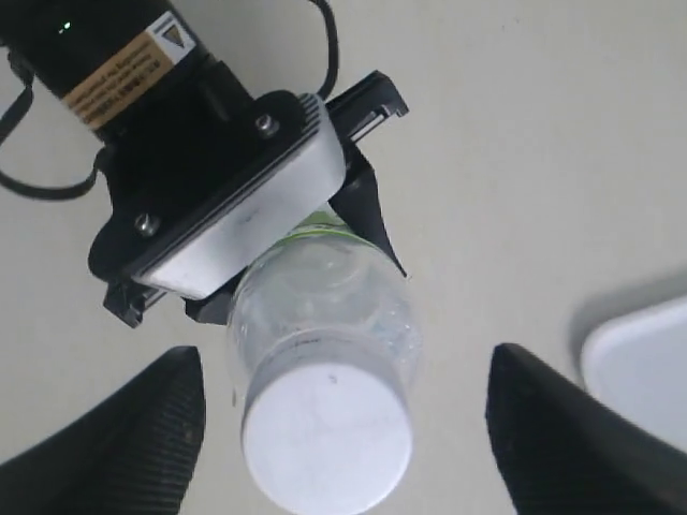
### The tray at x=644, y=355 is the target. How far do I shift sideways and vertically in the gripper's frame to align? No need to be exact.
Shift 209 millimeters to the right and 131 millimeters down.

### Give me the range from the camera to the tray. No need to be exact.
I'd estimate 367 millimeters.

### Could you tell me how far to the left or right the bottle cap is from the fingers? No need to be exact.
That's 5 millimeters to the left.

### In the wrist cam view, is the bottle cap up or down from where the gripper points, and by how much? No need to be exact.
7 millimeters down relative to the gripper axis.

